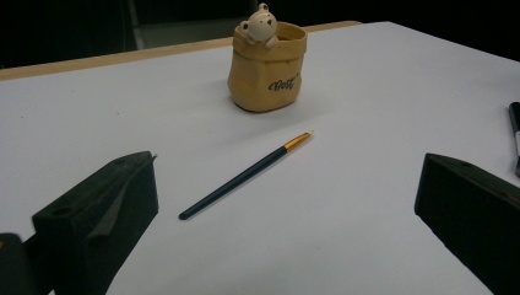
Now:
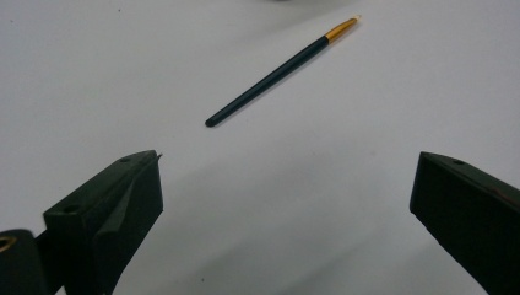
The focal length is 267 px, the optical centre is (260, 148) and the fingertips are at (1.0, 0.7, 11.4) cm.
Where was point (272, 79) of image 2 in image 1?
[239, 180]
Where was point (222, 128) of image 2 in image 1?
[193, 221]
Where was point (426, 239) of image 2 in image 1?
out of view
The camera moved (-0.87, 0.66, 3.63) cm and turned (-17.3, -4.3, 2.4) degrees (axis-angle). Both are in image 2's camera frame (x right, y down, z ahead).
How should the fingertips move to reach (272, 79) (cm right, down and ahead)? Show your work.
In image 1: (239, 180)
Lens distortion: small
With the camera's turn undone = (239, 180) rotated by (17.3, 4.3, -2.4) degrees = (259, 99)
Parallax in y = 99 - 79 = 20 px
Pixels from centre = 99 - 148 = -49 px
Depth = (focal length * move down - pixels from centre * move ahead) / parallax = (267 * 0.66 - (-49) * 3.63) / 20 = (176.22 - (-177.87)) / 20 = 354.09 / 20 = 17.7 cm
Right of the camera = (x - centre x) * depth / focal length = (272 - 260) * 17.7 / 267 = 0.8 cm
Down from the camera = (y - centre y) * depth / focal length = (79 - 148) * 17.7 / 267 = -4.6 cm
From the fingertips = (right, down, depth) - fingertips = (0.8, -4.6, 17.7) - (1.0, 0.7, 11.4) = (-0.2, -5.3, 6.3) cm
Would the fingertips close on that exact spot? no
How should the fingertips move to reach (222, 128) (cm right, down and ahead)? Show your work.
In image 1: (193, 221)
Lens distortion: small, but there's too little parallax to triangulate reliably
Estimated depth ~ 15.7 cm
Right of the camera = (x - centre x) * depth / focal length = (222 - 260) * 15.7 / 267 = -2.2 cm
Down from the camera = (y - centre y) * depth / focal length = (128 - 148) * 15.7 / 267 = -1.2 cm
From the fingertips = (right, down, depth) - fingertips = (-2.2, -1.2, 15.7) - (1.0, 0.7, 11.4) = (-3.2, -1.9, 4.3) cm
Would the fingertips close on that exact spot? no
